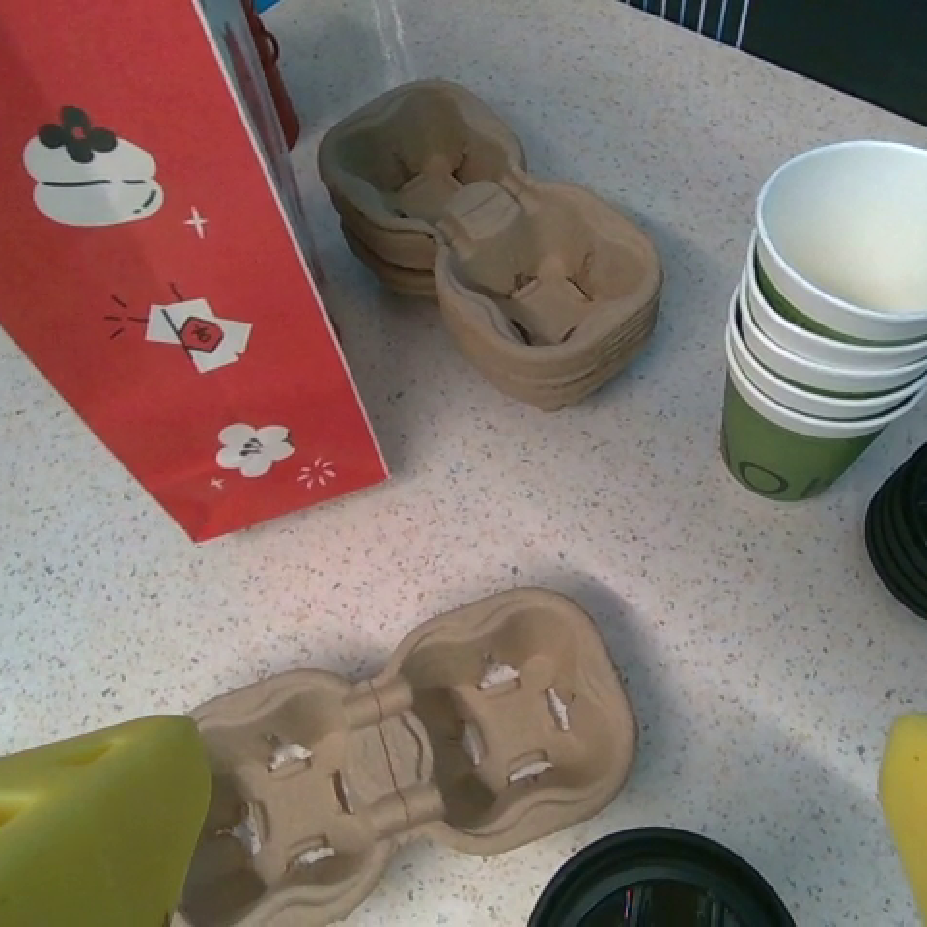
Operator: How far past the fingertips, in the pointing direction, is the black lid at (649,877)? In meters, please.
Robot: The black lid at (649,877) is 0.082 m ahead.
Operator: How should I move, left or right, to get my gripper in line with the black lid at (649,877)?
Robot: Right, judging by the image.
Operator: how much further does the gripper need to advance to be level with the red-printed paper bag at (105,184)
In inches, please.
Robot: 7.3 in.
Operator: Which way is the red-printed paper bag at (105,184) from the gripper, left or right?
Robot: The answer is left.
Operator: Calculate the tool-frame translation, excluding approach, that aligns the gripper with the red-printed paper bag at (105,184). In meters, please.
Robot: Move the gripper 0.137 m left and 0.049 m up.
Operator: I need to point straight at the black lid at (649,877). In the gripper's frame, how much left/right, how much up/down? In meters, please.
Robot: To center the black lid at (649,877) on the tool axis, the gripper moves 0.035 m right and 0.139 m down.
